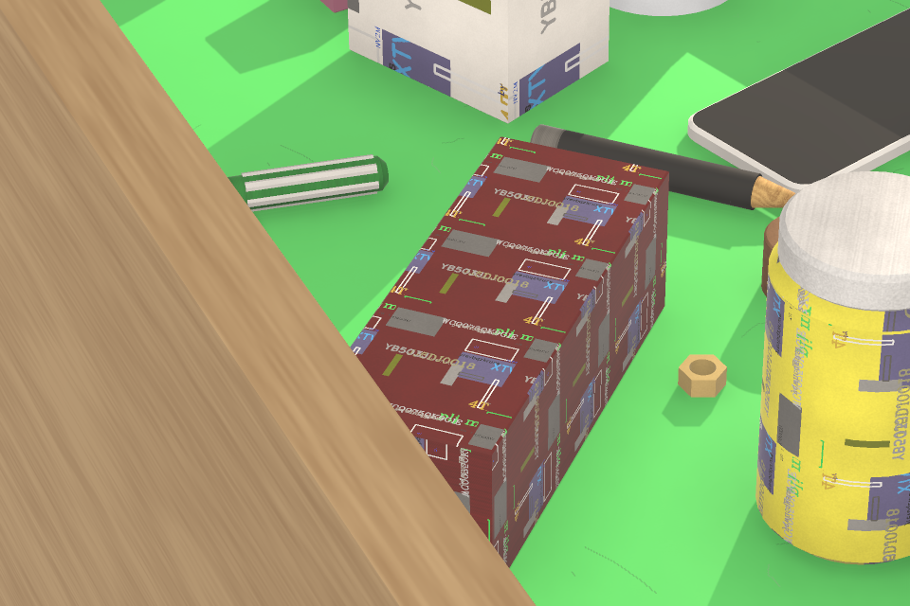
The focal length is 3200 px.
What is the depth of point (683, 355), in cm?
124.4
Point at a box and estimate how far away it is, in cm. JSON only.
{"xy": [521, 323], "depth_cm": 115.2}
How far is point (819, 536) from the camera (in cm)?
113.2
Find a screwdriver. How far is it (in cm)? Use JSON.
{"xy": [312, 182], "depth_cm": 132.3}
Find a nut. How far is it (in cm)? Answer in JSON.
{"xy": [701, 376], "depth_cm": 121.9}
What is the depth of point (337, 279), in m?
1.288
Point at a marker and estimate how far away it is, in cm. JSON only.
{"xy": [680, 168], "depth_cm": 132.5}
